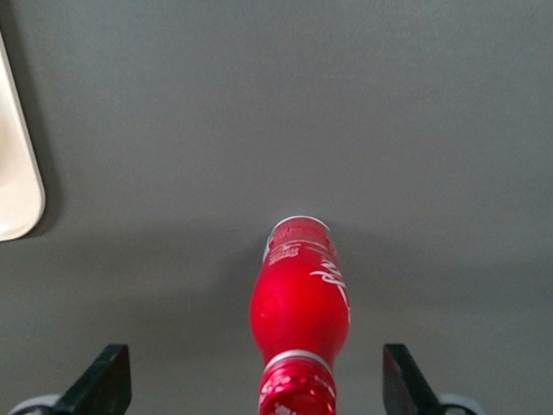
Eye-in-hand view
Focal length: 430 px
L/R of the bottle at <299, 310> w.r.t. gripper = Right
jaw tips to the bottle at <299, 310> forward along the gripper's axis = 2 centimeters
